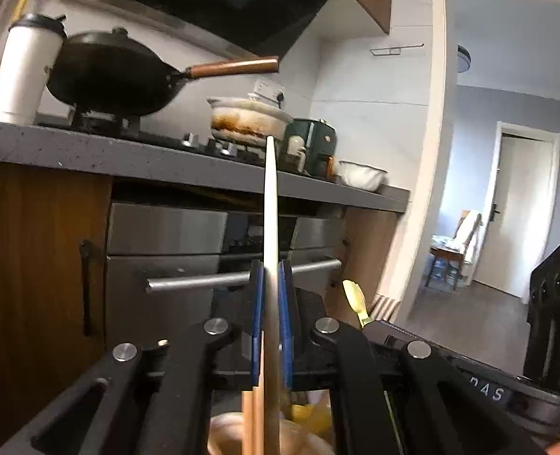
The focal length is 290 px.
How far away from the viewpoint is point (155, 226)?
1.337 ft

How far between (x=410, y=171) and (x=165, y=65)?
96.8 cm

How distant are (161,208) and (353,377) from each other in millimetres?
400

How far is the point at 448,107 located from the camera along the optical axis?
1021 millimetres

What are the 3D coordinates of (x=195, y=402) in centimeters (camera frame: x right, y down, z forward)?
(-1.8, 3.9, 5.4)

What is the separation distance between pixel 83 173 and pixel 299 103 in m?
1.22

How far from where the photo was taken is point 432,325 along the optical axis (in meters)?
1.86

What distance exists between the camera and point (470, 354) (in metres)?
1.48

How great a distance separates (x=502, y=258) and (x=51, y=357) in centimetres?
413.6

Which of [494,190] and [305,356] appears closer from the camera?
[305,356]

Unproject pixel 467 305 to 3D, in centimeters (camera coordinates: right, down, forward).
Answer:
(181.7, 80.3, 235.3)

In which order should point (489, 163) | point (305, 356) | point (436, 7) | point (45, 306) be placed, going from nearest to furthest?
point (305, 356) → point (45, 306) → point (436, 7) → point (489, 163)

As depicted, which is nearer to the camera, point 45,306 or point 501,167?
point 45,306

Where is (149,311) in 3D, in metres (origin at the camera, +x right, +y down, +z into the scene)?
(-0.212, 0.142, 0.436)

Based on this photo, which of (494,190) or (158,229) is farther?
(494,190)

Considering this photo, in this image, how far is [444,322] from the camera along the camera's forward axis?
1937mm

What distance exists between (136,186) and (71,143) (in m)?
0.15

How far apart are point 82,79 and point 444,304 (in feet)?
9.47

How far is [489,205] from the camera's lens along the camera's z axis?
9.455 feet

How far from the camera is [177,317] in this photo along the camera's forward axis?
481 mm

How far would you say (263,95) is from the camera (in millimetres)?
1171

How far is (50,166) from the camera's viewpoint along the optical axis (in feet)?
0.82

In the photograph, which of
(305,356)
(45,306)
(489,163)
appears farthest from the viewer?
(489,163)
